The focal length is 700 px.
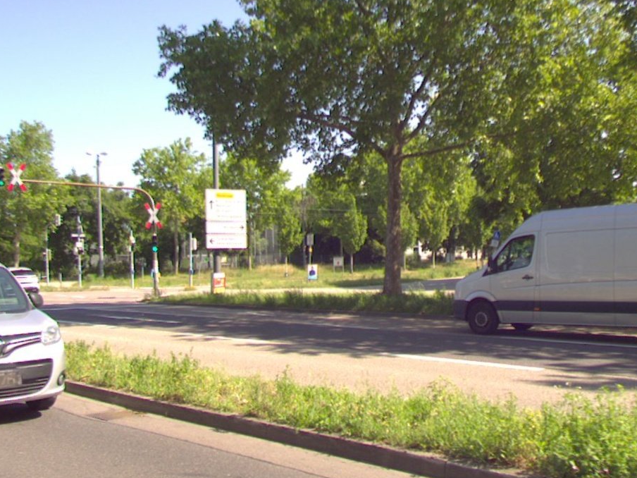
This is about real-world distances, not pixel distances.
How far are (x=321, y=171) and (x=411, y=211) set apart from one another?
50.2 metres

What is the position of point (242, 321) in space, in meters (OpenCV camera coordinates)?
(-2.49, 2.64, 23.35)

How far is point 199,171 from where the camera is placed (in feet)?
231

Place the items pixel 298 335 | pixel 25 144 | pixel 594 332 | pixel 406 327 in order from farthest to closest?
pixel 25 144 > pixel 406 327 > pixel 298 335 > pixel 594 332

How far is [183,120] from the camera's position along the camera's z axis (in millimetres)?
24712

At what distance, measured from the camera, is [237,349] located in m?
14.3

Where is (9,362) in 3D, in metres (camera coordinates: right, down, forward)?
(-3.46, 1.34, 8.05)

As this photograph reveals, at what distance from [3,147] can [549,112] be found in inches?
2387

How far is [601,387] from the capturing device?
890 centimetres

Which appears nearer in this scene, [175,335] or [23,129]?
[175,335]

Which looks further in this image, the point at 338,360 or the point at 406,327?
the point at 406,327

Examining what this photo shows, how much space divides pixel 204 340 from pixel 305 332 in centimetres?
285

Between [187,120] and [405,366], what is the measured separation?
1561 cm

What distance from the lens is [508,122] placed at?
2254cm

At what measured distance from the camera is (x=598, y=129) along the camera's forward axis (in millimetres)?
21110

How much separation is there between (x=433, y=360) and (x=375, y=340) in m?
3.80

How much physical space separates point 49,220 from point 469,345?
5973 cm

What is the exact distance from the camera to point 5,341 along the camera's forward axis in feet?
27.6

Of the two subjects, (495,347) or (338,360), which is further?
(495,347)

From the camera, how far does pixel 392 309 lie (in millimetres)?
21445

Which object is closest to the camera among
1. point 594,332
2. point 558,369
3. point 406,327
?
point 558,369

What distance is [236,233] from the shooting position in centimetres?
3269

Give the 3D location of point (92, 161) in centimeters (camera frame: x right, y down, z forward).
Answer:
(-2095, -700, 6689)
